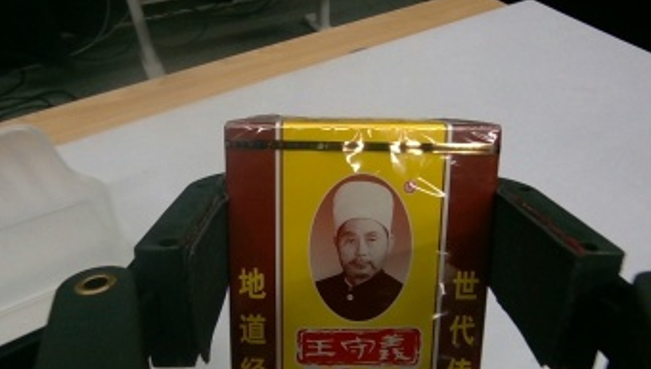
Does the gap between the lens and point (360, 270) exceed 5 inches? Reply YES or NO.
Answer:
NO
How much farther off is point (418, 43) than point (303, 282)? Report lengths in inches. No need to be exact. Leave out the unit.
Answer:
14
What's the camera-distance offset of point (8, 316) beyond the yellow panel at (360, 266)? Report lengths in inches. No need to be exact. Leave out the unit.
Answer:
5
